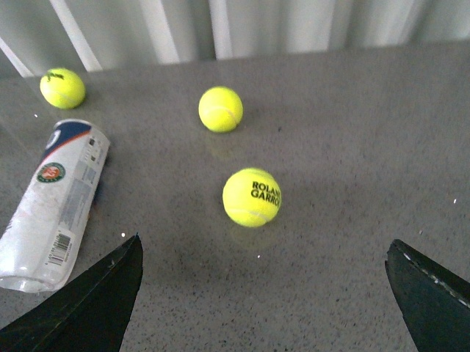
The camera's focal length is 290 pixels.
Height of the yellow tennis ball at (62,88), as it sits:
6.6 cm.
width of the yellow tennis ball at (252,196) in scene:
6.6 cm.
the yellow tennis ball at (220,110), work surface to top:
6.6 cm.
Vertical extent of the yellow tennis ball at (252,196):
6.2 cm.
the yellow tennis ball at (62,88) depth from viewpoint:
50.2 cm.
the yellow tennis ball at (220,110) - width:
6.6 cm.
